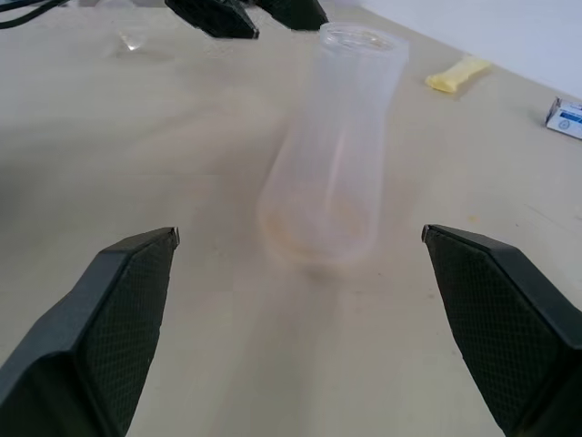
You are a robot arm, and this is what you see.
> closer to camera: pixel 316,342 or pixel 493,389?
Pixel 493,389
> closer to camera: pixel 498,257 or pixel 295,393?
Pixel 498,257
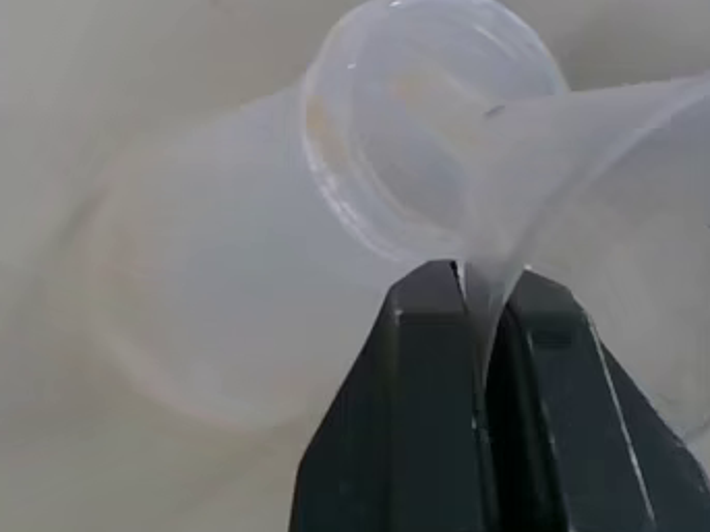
> closer to camera: pixel 615,415 or pixel 38,259?
Pixel 615,415
> closer to camera: pixel 336,412 or pixel 63,174?
Pixel 336,412
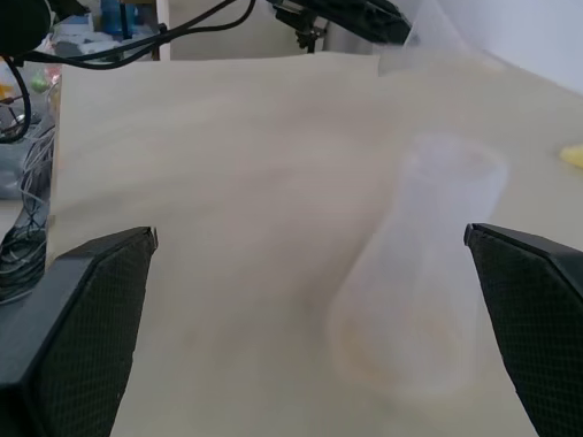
> closer to camera: pixel 258,314 or pixel 515,362?
Pixel 515,362
